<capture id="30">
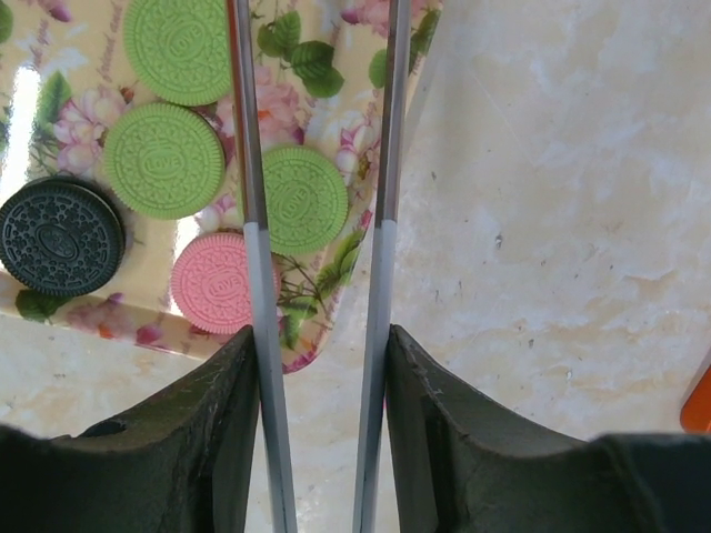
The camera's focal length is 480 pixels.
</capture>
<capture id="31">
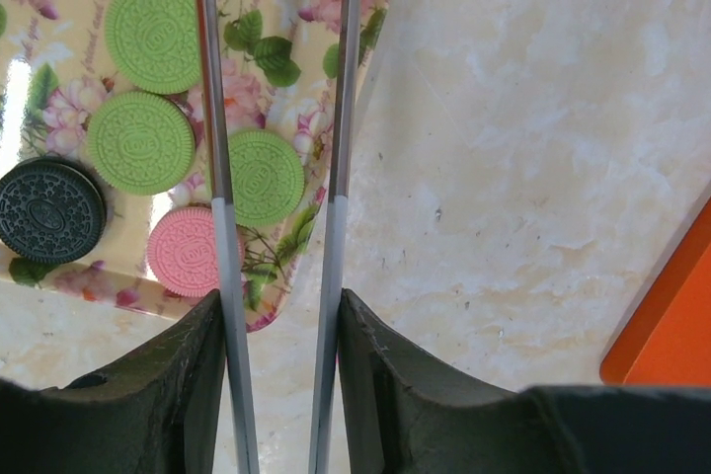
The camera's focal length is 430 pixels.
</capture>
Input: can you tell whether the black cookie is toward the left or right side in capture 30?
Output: left
